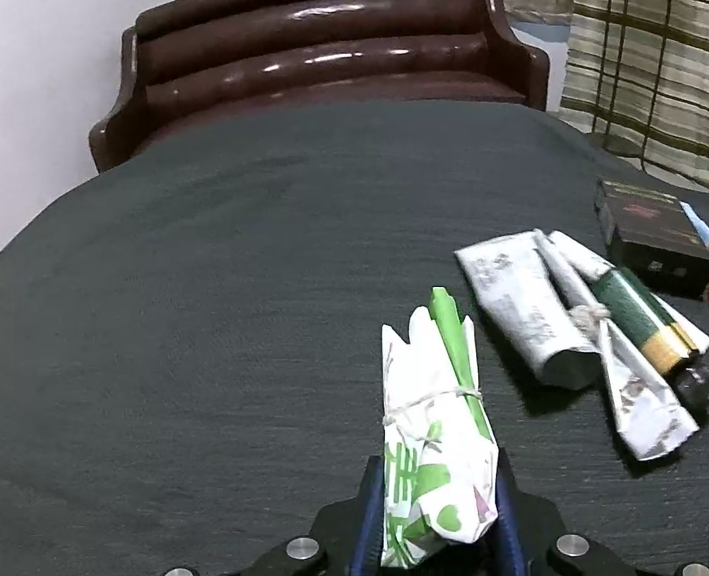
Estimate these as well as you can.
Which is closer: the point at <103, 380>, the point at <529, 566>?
the point at <529, 566>

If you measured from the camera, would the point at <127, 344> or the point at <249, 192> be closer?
the point at <127, 344>

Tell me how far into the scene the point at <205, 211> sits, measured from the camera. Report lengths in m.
about 0.303 m

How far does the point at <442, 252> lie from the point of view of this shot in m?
about 0.217 m

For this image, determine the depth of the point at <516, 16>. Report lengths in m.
about 1.758 m

